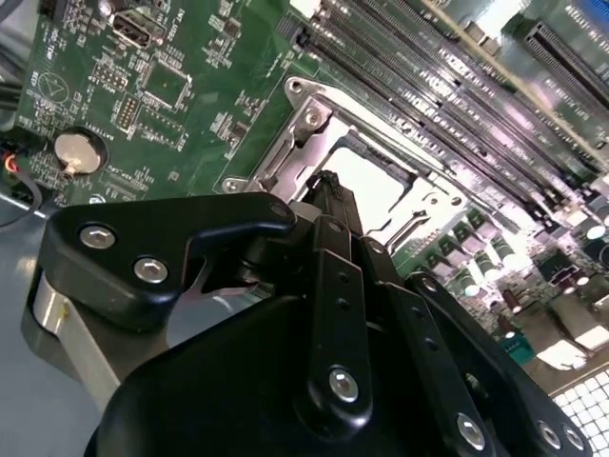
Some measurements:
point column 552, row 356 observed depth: 0.206 meters.
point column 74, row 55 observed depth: 0.152 meters.
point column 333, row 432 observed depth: 0.061 meters.
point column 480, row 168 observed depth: 0.174 meters.
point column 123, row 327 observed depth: 0.072 meters.
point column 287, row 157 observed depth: 0.169 meters.
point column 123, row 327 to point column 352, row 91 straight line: 0.125 meters.
